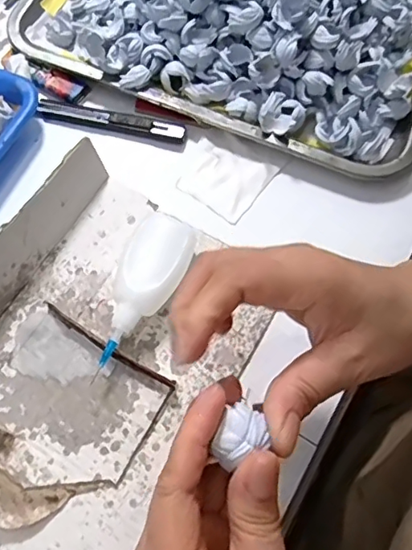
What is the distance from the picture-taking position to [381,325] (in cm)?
24.2

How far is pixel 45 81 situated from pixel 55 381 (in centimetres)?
23.9

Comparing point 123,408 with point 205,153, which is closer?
point 123,408

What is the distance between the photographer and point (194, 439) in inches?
8.48

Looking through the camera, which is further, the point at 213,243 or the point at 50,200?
the point at 213,243

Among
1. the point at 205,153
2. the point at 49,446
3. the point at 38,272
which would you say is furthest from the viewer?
the point at 205,153

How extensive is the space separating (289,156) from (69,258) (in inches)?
7.03

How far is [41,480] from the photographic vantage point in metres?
0.314

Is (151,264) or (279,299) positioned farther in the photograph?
(151,264)

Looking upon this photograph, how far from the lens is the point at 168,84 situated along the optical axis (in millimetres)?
407

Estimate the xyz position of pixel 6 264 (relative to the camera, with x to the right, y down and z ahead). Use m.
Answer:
(-0.129, -0.006, 0.332)

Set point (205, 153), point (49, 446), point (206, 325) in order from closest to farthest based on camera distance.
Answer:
point (206, 325)
point (49, 446)
point (205, 153)

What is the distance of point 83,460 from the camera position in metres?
0.320

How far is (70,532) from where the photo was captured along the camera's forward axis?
309mm

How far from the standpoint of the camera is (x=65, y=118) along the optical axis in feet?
1.332

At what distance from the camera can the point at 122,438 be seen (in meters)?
0.325

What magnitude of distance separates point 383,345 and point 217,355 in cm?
13.2

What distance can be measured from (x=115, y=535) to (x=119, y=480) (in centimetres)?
2.8

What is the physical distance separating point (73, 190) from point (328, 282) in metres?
0.199

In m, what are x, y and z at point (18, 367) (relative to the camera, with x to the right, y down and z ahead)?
(-0.121, 0.059, 0.336)

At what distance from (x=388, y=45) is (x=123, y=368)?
0.324m

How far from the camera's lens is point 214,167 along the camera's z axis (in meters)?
0.405

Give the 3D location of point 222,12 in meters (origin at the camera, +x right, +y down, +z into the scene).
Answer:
(0.013, -0.202, 0.393)
